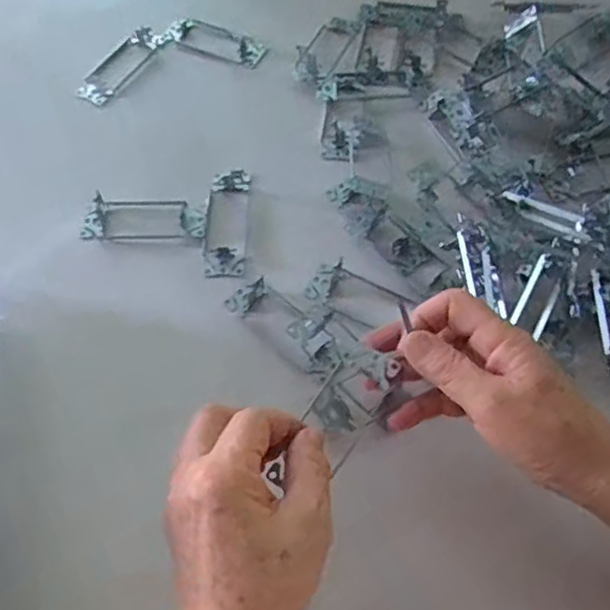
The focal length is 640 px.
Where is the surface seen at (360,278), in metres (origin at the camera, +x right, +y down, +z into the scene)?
(0.044, -0.021, 0.508)

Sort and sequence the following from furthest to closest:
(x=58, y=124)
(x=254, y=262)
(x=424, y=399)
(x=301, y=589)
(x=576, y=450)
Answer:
1. (x=58, y=124)
2. (x=254, y=262)
3. (x=424, y=399)
4. (x=576, y=450)
5. (x=301, y=589)

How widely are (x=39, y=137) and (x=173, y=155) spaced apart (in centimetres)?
12.1

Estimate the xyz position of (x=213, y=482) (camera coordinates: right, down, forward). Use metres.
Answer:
(-0.043, 0.084, 0.302)

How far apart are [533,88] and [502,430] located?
0.357 metres

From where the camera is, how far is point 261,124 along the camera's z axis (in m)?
0.579

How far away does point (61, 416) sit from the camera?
1.497ft

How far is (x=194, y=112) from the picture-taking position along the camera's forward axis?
588 millimetres

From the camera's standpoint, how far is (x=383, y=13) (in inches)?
25.60

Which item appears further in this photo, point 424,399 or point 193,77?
point 193,77

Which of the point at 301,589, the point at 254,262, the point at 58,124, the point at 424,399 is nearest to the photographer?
the point at 301,589

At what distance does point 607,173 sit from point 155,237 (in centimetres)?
38.1

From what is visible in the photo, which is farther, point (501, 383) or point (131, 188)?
point (131, 188)

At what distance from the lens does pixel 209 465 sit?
0.308 m

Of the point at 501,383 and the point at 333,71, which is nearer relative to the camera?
the point at 501,383

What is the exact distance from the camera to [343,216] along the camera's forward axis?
0.539 metres

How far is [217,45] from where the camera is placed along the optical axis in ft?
2.074

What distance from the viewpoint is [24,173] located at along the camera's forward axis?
1.813 feet

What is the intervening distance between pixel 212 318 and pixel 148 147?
18.4 centimetres

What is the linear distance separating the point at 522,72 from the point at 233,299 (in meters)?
0.331

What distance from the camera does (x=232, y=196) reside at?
1.810ft

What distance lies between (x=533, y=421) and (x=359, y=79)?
394mm

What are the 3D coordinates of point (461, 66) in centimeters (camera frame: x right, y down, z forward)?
(14.8, -22.6, 60.9)
